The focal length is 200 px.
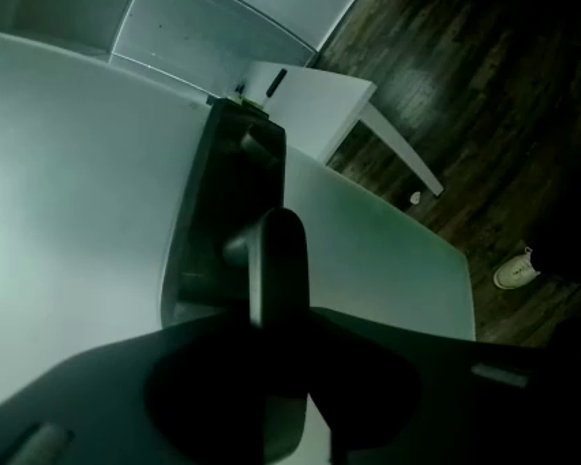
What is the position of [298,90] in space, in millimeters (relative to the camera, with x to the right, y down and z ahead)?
(34, -539, 676)

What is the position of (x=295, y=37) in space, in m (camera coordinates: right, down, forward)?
(0.090, -2.336, 1.844)

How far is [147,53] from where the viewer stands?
1.471m

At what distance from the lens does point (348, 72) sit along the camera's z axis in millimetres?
1593

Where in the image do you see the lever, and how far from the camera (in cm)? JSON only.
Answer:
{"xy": [280, 261], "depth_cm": 9.0}

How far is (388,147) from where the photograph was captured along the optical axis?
1158mm

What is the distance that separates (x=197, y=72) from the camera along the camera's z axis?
1.833 metres

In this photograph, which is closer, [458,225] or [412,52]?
[458,225]

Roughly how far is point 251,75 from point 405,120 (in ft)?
4.072

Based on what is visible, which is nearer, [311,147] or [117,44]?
[311,147]

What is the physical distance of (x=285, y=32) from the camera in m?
1.770

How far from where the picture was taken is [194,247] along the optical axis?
0.372 ft

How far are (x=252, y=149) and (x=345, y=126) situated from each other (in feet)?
1.351

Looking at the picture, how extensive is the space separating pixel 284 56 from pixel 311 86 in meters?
2.163

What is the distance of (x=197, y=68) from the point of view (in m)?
1.798

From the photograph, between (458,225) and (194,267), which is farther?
(458,225)

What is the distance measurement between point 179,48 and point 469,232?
2.974 meters

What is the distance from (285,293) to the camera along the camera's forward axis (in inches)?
3.50
